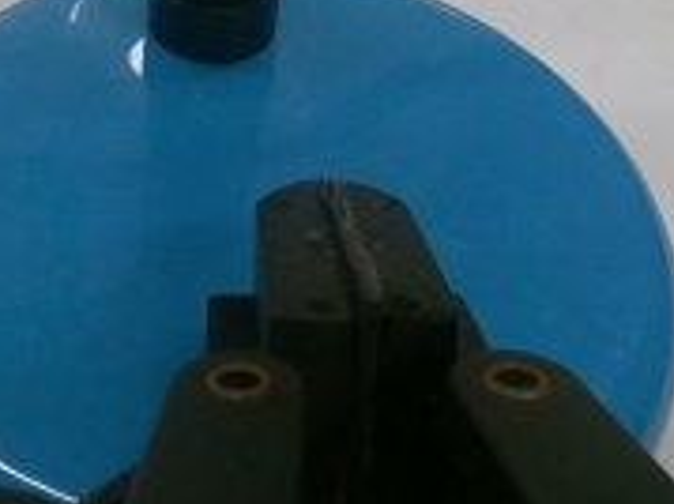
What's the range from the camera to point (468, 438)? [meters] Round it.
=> 0.07 meters.
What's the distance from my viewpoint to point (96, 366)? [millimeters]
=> 107 millimeters.
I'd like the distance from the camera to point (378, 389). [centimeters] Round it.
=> 8 centimeters.
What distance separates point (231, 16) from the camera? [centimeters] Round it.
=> 14 centimeters.
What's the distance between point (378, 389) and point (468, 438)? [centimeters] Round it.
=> 1 centimeter.
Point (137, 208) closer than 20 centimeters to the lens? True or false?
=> True.
